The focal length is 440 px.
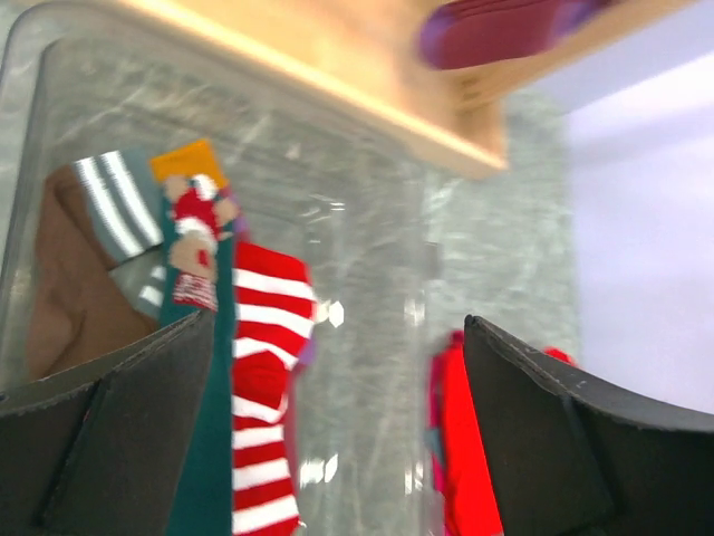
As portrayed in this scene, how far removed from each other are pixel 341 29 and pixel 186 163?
265mm

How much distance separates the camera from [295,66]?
1.234 ft

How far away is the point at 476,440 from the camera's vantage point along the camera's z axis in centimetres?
48.6

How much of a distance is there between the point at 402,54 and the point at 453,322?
0.34 meters

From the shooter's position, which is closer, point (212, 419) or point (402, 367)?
point (212, 419)

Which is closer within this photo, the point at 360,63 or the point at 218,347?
the point at 218,347

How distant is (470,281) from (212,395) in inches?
15.46

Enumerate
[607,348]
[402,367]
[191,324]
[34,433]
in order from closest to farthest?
1. [34,433]
2. [191,324]
3. [402,367]
4. [607,348]

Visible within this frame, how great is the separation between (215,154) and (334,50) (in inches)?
7.82

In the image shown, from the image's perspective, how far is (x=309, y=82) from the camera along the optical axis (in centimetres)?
38.7

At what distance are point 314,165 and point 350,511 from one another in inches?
13.40

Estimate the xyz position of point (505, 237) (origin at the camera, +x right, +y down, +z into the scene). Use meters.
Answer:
(0.228, -0.051, 0.660)

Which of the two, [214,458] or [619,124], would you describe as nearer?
[214,458]

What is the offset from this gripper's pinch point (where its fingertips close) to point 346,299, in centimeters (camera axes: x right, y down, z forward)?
(-0.3, 1.2, 29.7)

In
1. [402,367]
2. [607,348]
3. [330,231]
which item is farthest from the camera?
[607,348]

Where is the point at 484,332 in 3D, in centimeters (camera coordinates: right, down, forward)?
(3.7, 1.8, 12.6)

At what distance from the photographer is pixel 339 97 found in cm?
41.1

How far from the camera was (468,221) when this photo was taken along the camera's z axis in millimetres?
601

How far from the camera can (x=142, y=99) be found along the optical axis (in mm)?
340

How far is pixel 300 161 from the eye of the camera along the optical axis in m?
0.43

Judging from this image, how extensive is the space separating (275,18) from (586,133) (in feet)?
2.20

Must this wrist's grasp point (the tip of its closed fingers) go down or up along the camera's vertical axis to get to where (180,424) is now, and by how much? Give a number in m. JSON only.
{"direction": "down", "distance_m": 0.025}

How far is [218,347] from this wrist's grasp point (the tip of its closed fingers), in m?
0.18

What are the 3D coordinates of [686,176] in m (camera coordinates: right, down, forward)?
(0.545, -0.154, 0.710)

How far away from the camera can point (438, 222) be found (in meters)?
0.56

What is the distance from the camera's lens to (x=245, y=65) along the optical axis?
1.188 feet

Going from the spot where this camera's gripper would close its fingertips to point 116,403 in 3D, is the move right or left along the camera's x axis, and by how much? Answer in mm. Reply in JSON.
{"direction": "left", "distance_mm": 44}
